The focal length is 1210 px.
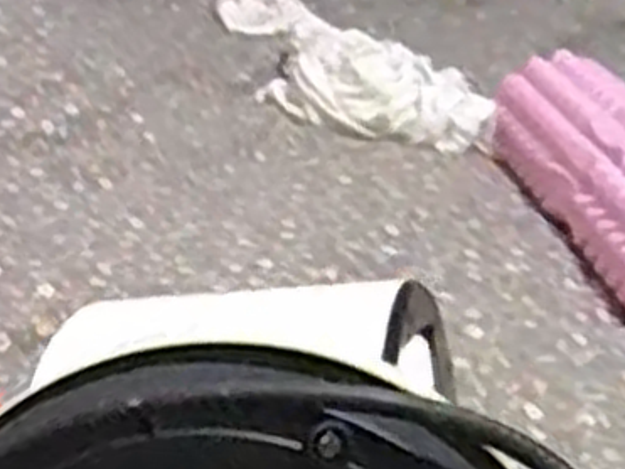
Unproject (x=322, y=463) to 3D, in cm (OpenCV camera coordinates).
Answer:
(0.2, 5.8, 30.6)

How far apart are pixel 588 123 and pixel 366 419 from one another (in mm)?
853

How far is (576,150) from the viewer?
1.11m

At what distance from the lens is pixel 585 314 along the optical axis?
38.45 inches

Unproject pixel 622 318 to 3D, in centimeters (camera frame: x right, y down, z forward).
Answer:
(24.2, 6.7, 99.4)

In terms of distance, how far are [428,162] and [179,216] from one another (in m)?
0.30

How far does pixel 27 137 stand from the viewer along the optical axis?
103.1cm

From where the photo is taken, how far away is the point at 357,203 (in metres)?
1.11

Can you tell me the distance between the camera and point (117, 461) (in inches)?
11.99

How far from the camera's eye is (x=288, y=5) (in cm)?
157.9

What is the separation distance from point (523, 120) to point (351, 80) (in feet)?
0.58

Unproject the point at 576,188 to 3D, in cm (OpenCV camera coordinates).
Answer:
(22.5, -3.8, 108.9)

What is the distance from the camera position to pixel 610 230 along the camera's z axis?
104.8cm

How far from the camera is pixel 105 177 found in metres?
1.03

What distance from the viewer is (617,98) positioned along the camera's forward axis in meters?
1.15
